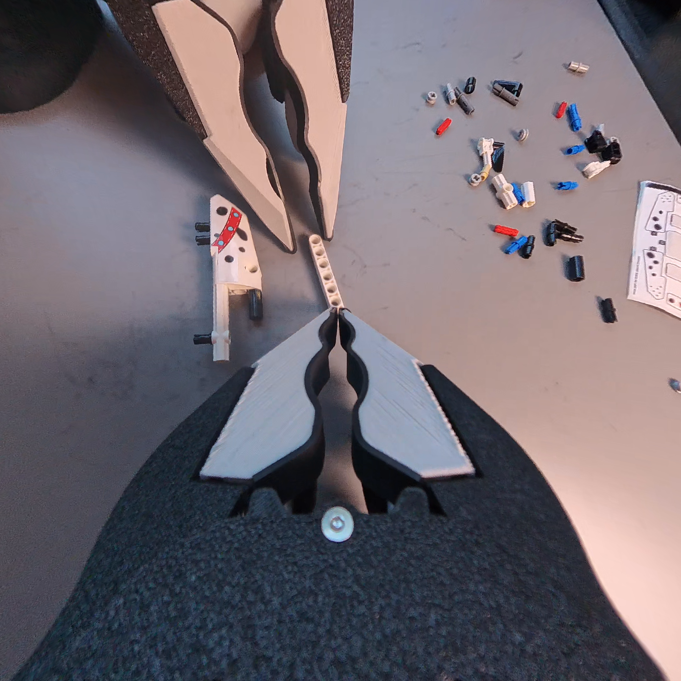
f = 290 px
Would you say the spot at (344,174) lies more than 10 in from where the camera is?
No.
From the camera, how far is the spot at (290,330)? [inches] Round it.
~6 in.
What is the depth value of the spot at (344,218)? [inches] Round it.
~7 in.
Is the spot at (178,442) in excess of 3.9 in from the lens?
No.
